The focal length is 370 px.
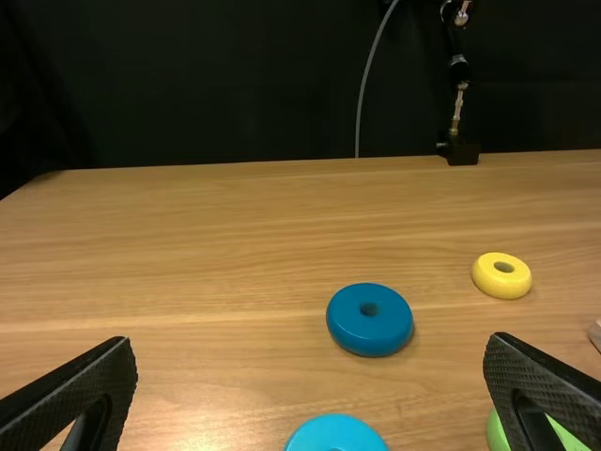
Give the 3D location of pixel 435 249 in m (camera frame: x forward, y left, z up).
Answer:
(0.384, -0.138, -0.027)

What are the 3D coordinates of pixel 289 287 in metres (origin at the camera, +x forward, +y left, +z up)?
(0.339, 0.013, -0.058)

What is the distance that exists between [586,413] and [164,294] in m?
0.327

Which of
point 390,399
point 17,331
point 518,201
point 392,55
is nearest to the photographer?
point 390,399

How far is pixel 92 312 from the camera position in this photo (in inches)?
12.46

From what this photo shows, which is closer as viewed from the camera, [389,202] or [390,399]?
[390,399]

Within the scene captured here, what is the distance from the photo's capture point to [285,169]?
1.894 ft

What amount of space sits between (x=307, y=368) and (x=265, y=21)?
1.787 feet

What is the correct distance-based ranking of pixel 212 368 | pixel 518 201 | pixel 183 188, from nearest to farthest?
pixel 212 368 < pixel 518 201 < pixel 183 188

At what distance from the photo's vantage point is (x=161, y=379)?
0.843 feet

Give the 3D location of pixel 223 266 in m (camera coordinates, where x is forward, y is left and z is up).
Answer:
(0.369, 0.080, -0.043)

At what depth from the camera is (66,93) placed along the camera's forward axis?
0.624 meters

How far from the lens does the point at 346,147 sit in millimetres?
704

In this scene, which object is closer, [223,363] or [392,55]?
[223,363]

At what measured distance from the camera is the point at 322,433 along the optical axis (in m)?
0.202

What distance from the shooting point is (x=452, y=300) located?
318mm

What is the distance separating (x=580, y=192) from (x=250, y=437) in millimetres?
515

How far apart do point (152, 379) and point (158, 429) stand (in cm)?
4.0

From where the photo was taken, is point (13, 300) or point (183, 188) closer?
point (13, 300)

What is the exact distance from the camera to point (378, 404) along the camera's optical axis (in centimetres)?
23.7

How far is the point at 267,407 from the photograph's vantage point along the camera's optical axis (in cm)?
23.7

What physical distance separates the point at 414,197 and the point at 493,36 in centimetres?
36.3

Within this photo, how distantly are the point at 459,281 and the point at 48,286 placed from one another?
0.389 meters
